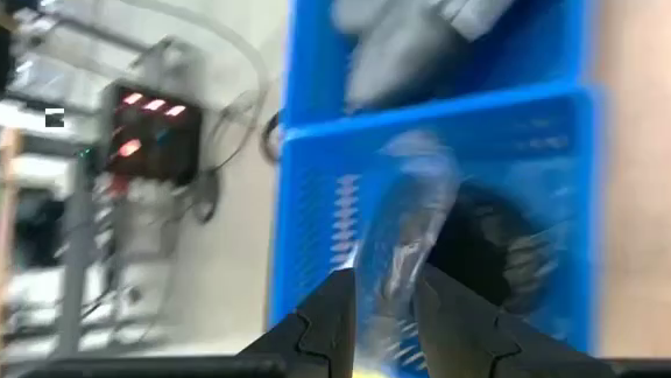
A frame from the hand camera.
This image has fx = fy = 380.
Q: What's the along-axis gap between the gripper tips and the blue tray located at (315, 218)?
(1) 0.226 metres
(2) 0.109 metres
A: 2
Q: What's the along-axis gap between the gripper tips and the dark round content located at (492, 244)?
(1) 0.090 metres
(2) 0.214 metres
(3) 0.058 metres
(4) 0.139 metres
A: 3
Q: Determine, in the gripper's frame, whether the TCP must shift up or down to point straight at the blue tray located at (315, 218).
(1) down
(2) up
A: 1
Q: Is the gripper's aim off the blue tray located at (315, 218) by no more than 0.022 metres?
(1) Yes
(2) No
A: 2
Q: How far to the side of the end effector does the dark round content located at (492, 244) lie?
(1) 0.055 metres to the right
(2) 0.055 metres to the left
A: 1
